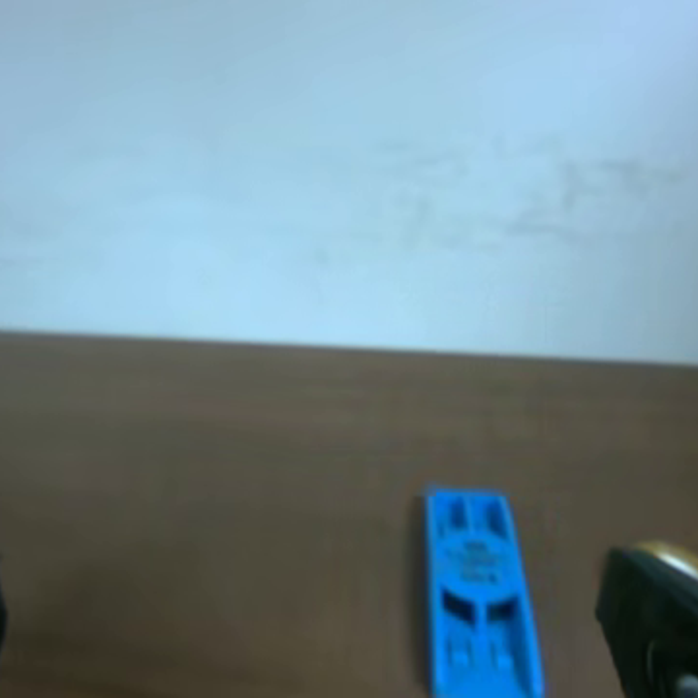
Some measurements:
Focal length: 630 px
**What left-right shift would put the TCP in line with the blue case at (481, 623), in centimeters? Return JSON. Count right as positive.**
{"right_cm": 9.3}

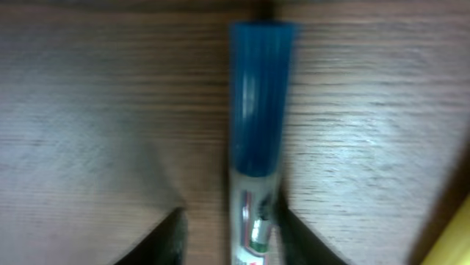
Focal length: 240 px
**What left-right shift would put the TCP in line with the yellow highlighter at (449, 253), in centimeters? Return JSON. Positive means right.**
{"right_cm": 8.1}

